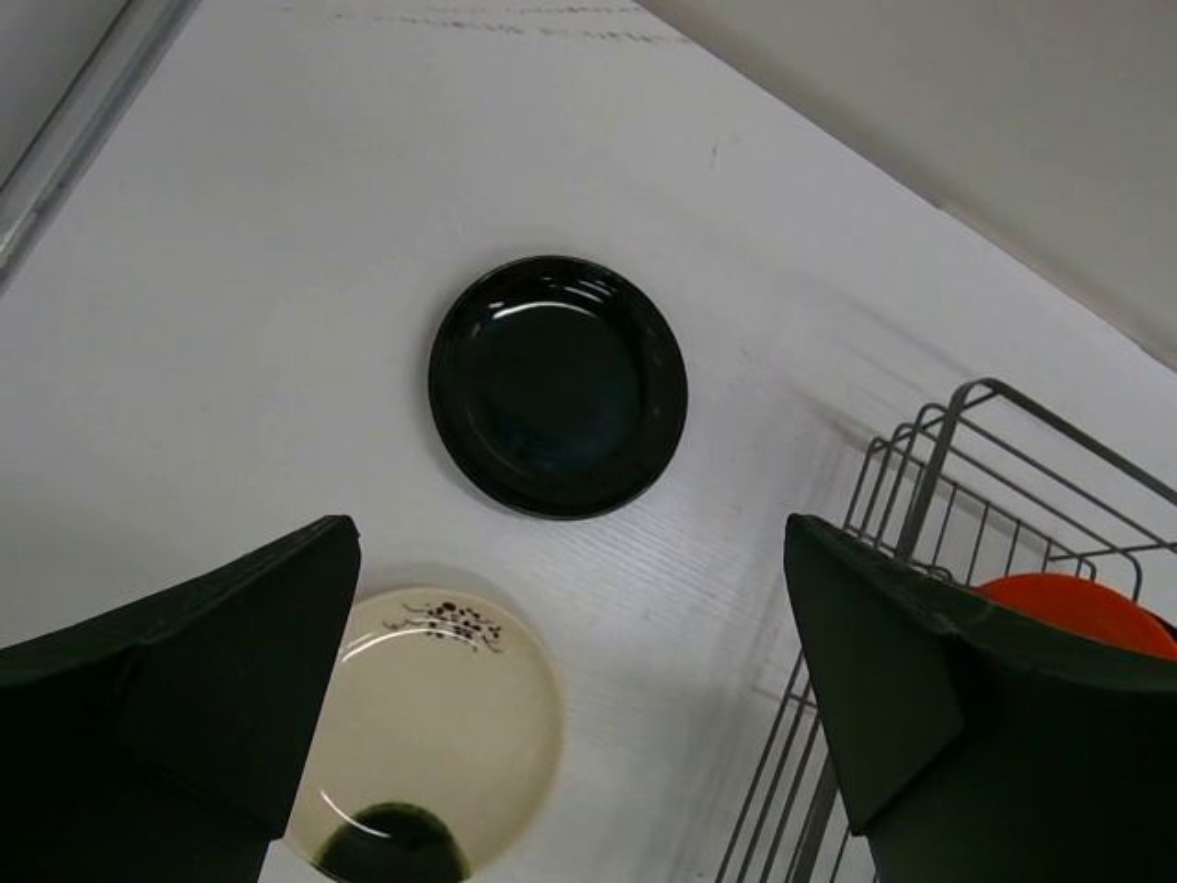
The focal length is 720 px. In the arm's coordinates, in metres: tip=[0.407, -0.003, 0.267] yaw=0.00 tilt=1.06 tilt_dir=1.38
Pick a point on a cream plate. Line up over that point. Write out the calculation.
Cream plate: pixel (444, 709)
Where the gripper would land: (430, 546)
Offset right in the picture ≈ 0.009 m
Offset up in the picture ≈ -0.085 m
Picture right, in the arm's axes = (cos(yaw), sin(yaw)) = (cos(0.00), sin(0.00)) = (1.000, 0.000)
Picture up, in the arm's axes = (-sin(yaw), cos(yaw)) = (0.000, 1.000)
Move = offset right · picture right + offset up · picture up = 0.009 · (1.000, 0.000) + (-0.085) · (0.000, 1.000) = (0.009, -0.085) m
Target = tip + move = (0.407, -0.003) + (0.009, -0.085) = (0.416, -0.088) m
Length of the move = √(0.009² + (-0.085)²) = 0.085 m
Lined up already (within 0.02 m)? 0.085 ≥ 0.02, so no
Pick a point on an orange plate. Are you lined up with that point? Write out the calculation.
Orange plate: pixel (1076, 606)
Where the gripper would land: (430, 546)
Offset right in the picture ≈ 0.363 m
Offset up in the picture ≈ -0.036 m
Picture right, in the arm's axes = (cos(yaw), sin(yaw)) = (cos(0.00), sin(0.00)) = (1.000, 0.000)
Picture up, in the arm's axes = (-sin(yaw), cos(yaw)) = (0.000, 1.000)
Move = offset right · picture right + offset up · picture up = 0.363 · (1.000, 0.000) + (-0.036) · (0.000, 1.000) = (0.363, -0.036) m
Target = tip + move = (0.407, -0.003) + (0.363, -0.036) = (0.770, -0.039) m
Length of the move = √(0.363² + (-0.036)²) = 0.365 m
Lined up (within 0.02 m)? 0.365 ≥ 0.02, so no
